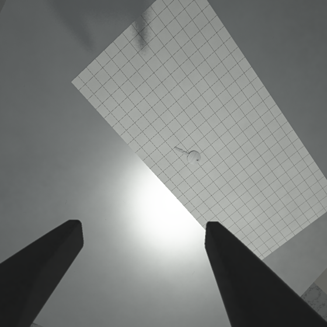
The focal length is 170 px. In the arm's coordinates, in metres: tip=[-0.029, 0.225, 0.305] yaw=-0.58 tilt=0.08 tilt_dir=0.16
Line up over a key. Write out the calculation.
Key: pixel (191, 156)
Where the gripper would land: (151, 156)
Offset right in the image ≈ 0.087 m
Offset up in the image ≈ -0.001 m
Image right, in the arm's axes = (cos(yaw), sin(yaw)) = (cos(-0.58), sin(-0.58)) = (0.836, -0.548)
Image up, in the arm's axes = (-sin(yaw), cos(yaw)) = (0.548, 0.836)
Move = offset right * image right + offset up * image up = 0.087 * (0.836, -0.548) + (-0.001) * (0.548, 0.836) = (0.072, -0.049) m
New position = tip + move = (-0.029, 0.225) + (0.072, -0.049) = (0.043, 0.176) m
Distance to move = sqrt(0.072^2 + (-0.049)^2) = 0.087 m
Lined up to begin with (within 0.02 m)? 0.087 >= 0.02, so no
